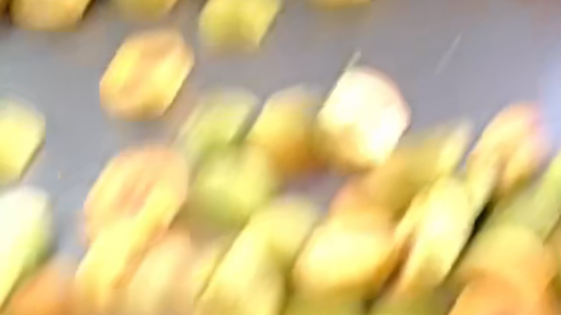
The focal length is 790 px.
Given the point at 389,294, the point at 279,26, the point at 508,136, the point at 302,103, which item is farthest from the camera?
the point at 279,26

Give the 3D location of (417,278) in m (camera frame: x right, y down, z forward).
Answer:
(0.082, 0.072, 0.469)

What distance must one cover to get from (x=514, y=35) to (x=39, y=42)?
1.371 feet

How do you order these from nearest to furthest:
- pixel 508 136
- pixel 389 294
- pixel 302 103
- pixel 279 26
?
pixel 389 294, pixel 508 136, pixel 302 103, pixel 279 26

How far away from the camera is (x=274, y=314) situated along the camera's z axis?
1.568 feet

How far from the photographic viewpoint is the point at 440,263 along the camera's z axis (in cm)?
47.2

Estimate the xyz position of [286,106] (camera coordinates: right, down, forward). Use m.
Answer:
(0.005, -0.039, 0.602)

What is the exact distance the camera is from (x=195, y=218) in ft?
1.769

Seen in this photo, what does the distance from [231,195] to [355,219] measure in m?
0.093

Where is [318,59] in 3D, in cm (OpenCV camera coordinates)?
(3.4, -8.7, 69.6)

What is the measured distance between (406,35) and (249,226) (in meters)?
0.270

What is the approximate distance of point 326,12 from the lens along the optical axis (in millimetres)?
703

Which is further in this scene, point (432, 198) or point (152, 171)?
point (152, 171)

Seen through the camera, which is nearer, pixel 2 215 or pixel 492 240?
pixel 492 240

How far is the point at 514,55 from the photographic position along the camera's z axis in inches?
27.22

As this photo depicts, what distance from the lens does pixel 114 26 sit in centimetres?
72.3

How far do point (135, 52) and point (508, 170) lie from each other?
0.998ft

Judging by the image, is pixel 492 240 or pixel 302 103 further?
pixel 302 103

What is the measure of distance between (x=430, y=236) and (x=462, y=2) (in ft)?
1.023

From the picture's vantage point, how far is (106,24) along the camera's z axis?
2.365ft

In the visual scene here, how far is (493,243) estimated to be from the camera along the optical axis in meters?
0.477

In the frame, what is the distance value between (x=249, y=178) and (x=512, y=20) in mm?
296

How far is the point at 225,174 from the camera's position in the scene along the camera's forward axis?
569 mm
